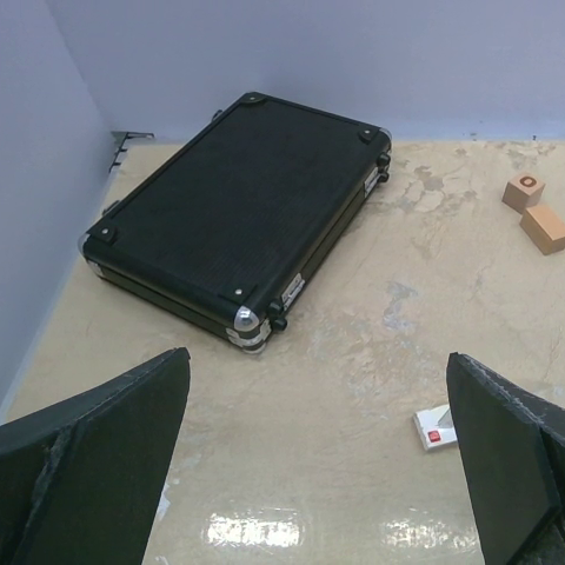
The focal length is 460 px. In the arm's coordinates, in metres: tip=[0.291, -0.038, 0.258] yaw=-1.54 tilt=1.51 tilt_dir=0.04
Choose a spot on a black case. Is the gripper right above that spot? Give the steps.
Black case: at (219, 240)
Where the gripper would land: (341, 521)
Offset right in the image: about -0.112 m
Offset up in the image: about 0.225 m
Image right, in the arm's axes = (cos(yaw), sin(yaw)) = (cos(-1.54), sin(-1.54)) = (0.031, -1.000)
Image up, in the arm's axes = (-sin(yaw), cos(yaw)) = (1.000, 0.031)
Move = offset right * image right + offset up * image up = -0.112 * (0.031, -1.000) + 0.225 * (1.000, 0.031) = (0.222, 0.119) m
Goal = tip + move = (0.291, -0.038) + (0.222, 0.119) = (0.513, 0.081) m
Distance to move = sqrt(0.222^2 + 0.119^2) = 0.252 m
Lined up (within 0.02 m)? 0.252 >= 0.02, so no
